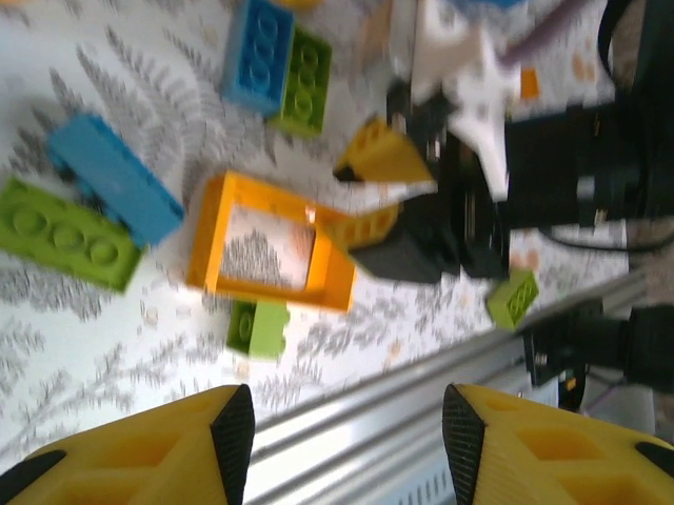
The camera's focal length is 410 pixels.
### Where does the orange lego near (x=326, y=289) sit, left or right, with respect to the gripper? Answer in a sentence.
Aligning the TCP with the orange lego near (x=326, y=289) requires a shift to the left.

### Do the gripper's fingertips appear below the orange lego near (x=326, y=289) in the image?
Yes.

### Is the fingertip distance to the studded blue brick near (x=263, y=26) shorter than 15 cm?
no

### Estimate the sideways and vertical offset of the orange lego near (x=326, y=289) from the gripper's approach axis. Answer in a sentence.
To line the gripper up with the orange lego near (x=326, y=289) in its own frame, it should move 1.2 cm to the left and 7.7 cm down.

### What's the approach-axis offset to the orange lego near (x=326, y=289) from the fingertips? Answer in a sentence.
The remaining forward travel before the fingers are even with the orange lego near (x=326, y=289) is 17.8 cm.

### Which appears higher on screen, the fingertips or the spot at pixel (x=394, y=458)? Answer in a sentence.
In the picture, the fingertips appear higher than the spot at pixel (x=394, y=458).

